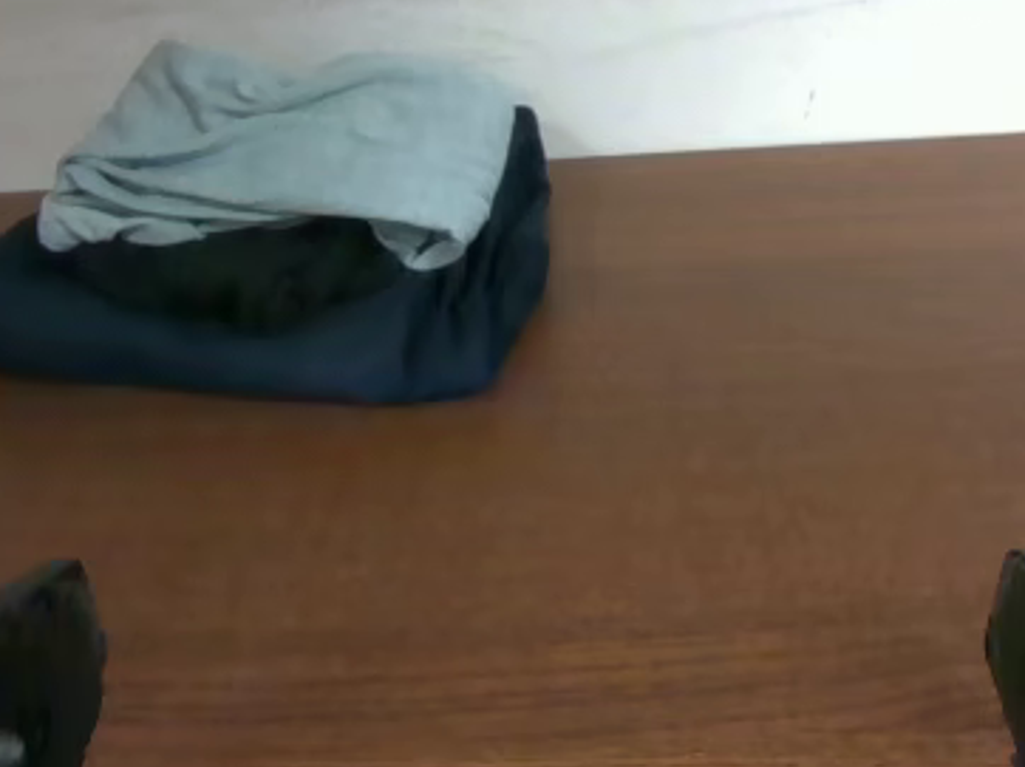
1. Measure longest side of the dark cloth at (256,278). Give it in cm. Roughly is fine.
~14 cm
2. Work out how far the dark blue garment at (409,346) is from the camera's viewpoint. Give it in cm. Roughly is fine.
~40 cm
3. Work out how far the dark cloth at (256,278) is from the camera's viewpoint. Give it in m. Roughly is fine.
~0.41 m
